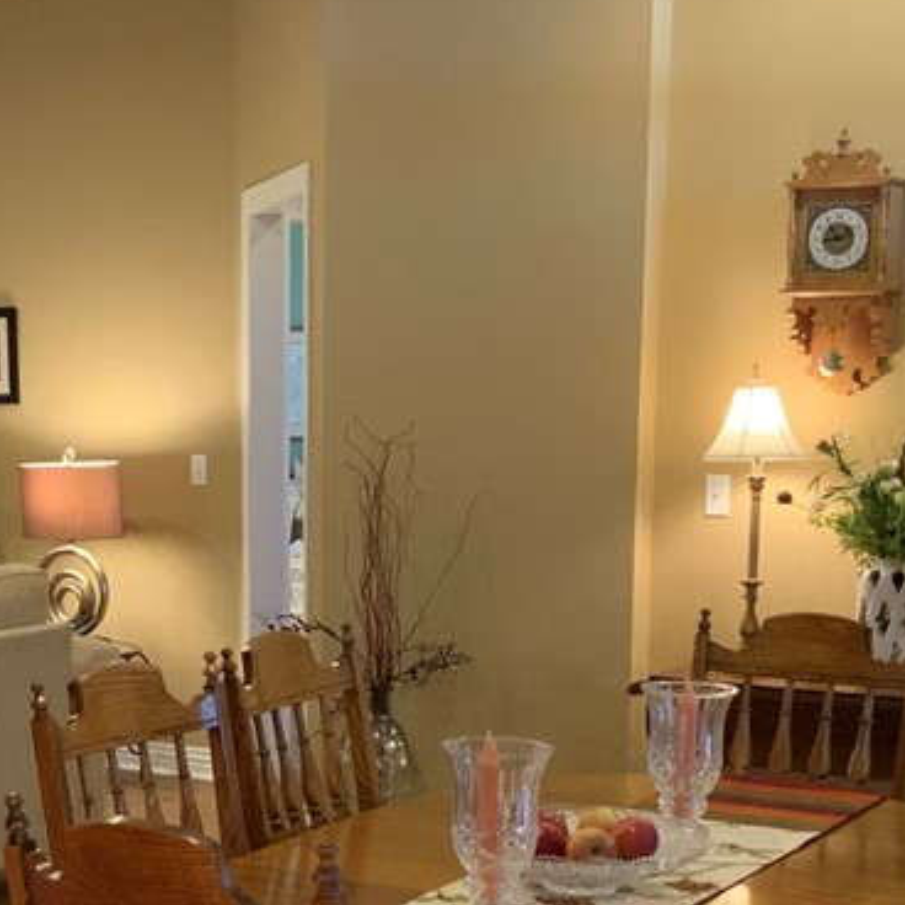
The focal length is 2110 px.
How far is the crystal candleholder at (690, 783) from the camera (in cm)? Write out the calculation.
Endpoints: (667, 678), (681, 867)
Real size: about 27.9 cm
Size in pixels = sqrt((681 - 667)^2 + (867 - 678)^2) = 190 px
Depth = focal length * real size / size in pixels = 2110 * 27.9 / 190 = 309.8 cm
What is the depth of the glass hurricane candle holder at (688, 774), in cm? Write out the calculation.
Endpoints: (679, 679), (679, 869)
Real size: about 27.8 cm
Size in pixels = 869 - 679 = 190 px
Depth = focal length * real size / size in pixels = 2110 * 27.8 / 190 = 308.7 cm
